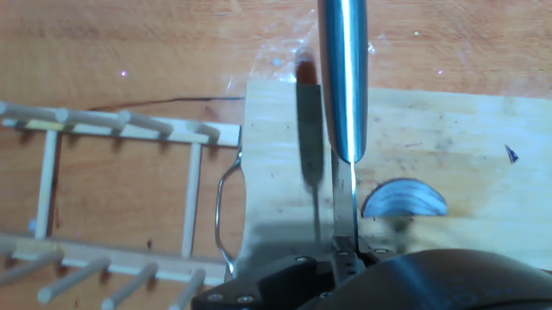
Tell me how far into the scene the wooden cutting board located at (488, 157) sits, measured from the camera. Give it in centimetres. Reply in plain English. Somewhere near 35.3 centimetres.
